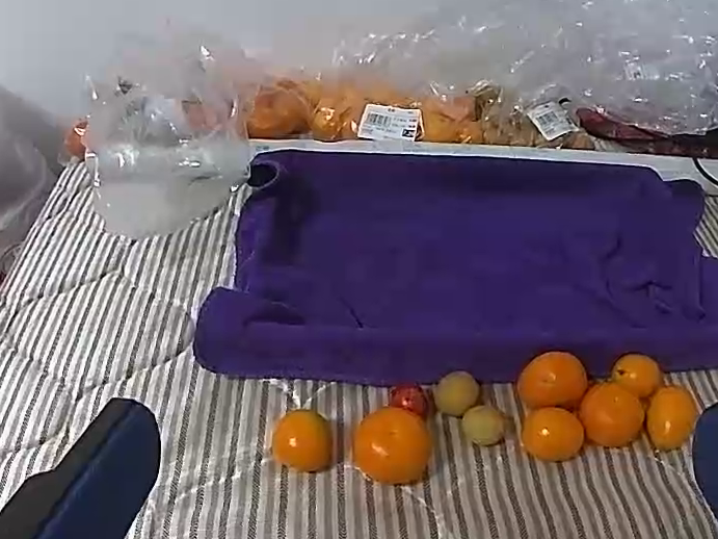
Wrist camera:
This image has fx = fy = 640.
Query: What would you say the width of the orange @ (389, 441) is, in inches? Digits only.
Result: 1.6
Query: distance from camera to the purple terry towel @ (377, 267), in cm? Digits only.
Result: 46.6
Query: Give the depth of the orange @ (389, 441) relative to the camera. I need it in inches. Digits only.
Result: 12.5
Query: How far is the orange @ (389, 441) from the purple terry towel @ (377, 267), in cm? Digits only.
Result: 17.0
